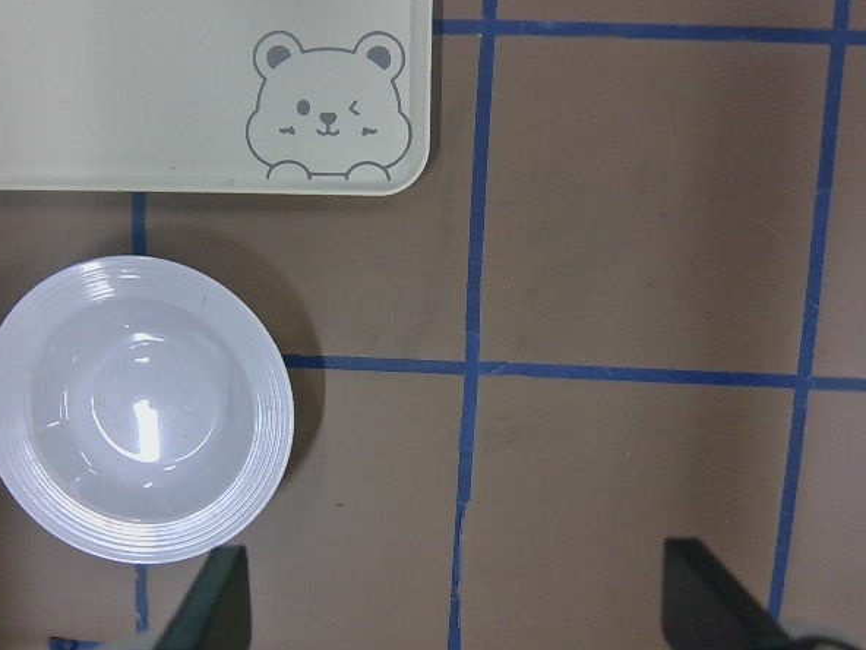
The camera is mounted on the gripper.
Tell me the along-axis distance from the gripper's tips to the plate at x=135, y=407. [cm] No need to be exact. The plate at x=135, y=407 is 34 cm ahead.
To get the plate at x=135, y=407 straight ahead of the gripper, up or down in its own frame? You'd move down.
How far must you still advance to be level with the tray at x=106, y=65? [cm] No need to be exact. 34 cm forward.
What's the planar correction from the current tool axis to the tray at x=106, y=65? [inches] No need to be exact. It's 9 in left and 8 in up in the gripper's frame.
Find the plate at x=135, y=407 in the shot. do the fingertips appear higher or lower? The fingertips are lower in the shot.
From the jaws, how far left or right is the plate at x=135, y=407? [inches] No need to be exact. About 8 in left, I think.
